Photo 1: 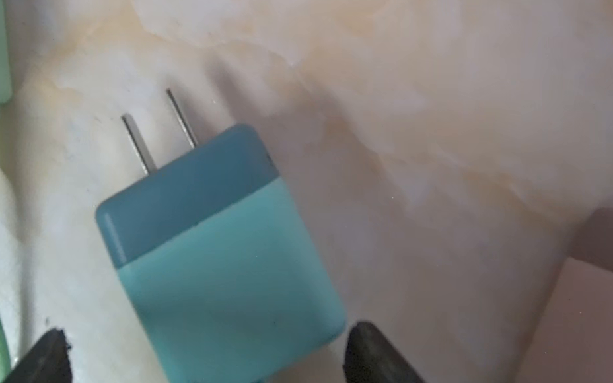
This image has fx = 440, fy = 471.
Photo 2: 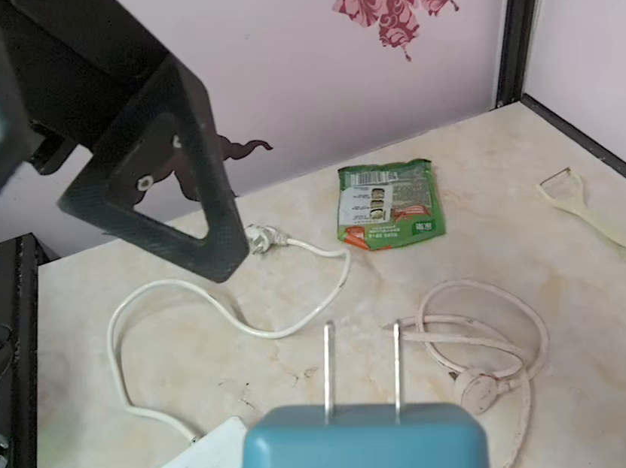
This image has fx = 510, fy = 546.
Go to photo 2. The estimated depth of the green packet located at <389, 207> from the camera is 622 mm.
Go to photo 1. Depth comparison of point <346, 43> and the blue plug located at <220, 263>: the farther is point <346, 43>.
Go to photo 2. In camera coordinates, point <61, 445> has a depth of 466 mm.
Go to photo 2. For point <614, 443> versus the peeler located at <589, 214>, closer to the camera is point <614, 443>.
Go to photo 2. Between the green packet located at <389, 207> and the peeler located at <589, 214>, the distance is 236 mm.
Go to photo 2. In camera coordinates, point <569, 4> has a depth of 676 mm.
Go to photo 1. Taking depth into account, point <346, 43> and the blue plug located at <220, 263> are 64 mm apart.
